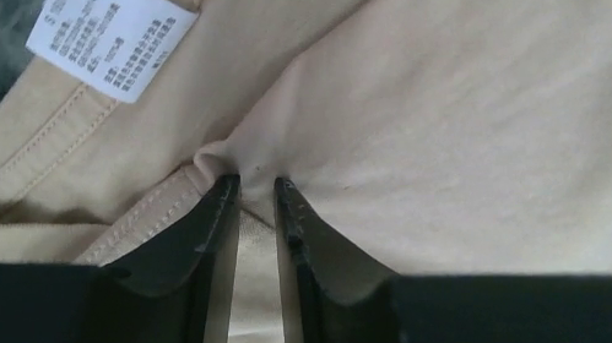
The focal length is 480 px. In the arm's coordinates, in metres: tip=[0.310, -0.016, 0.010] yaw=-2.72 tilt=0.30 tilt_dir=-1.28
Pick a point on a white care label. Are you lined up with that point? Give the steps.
White care label: pixel (110, 34)
Spot straight below the gripper: (253, 192)
Offset right in the image ~ -0.035 m
Offset up in the image ~ 0.053 m
Image right, in the arm's axes = (cos(yaw), sin(yaw)) = (cos(-2.72), sin(-2.72)) = (-0.912, -0.409)
Image up, in the arm's axes = (-sin(yaw), cos(yaw)) = (0.409, -0.912)
Move = offset right * image right + offset up * image up = -0.035 * (-0.912, -0.409) + 0.053 * (0.409, -0.912) = (0.054, -0.034) m
Target = tip + move = (0.310, -0.016) + (0.054, -0.034) = (0.364, -0.050) m
Distance to move = sqrt(0.054**2 + (-0.034)**2) = 0.064 m
Lined up (within 0.02 m)? 0.064 >= 0.02, so no
